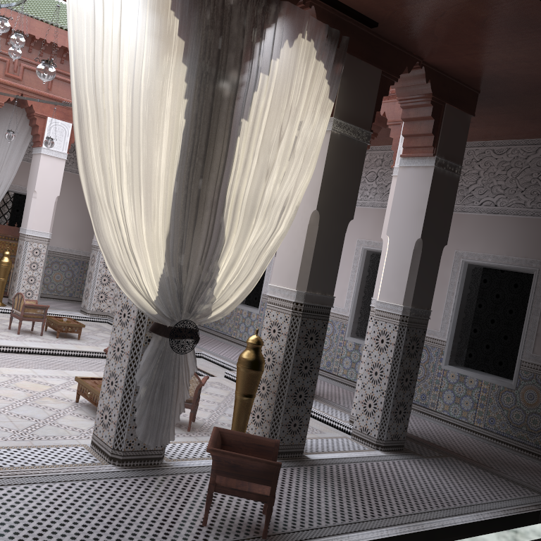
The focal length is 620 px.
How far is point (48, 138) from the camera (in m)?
4.750
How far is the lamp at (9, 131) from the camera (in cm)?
481.4
